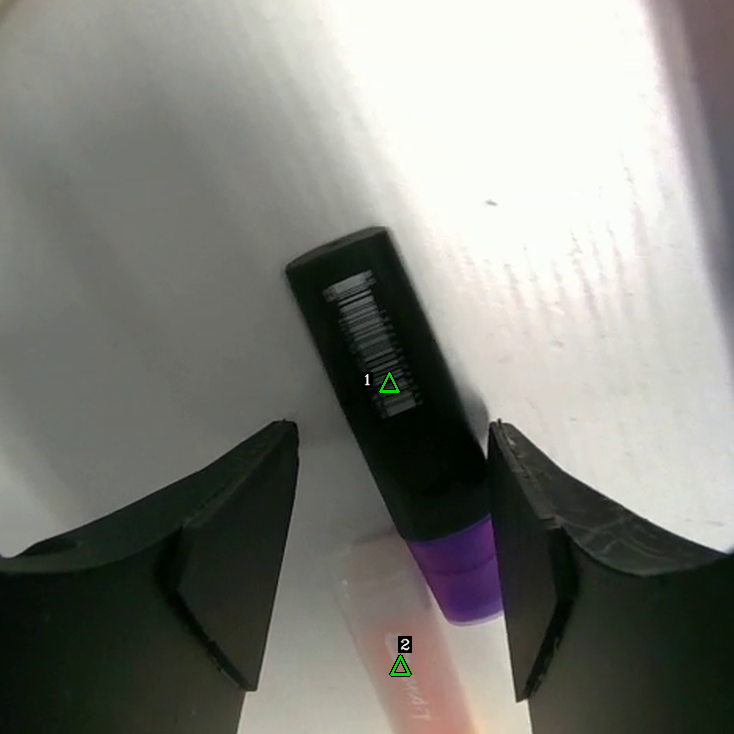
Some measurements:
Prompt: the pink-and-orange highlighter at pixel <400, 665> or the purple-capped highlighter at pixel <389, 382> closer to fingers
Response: The purple-capped highlighter.

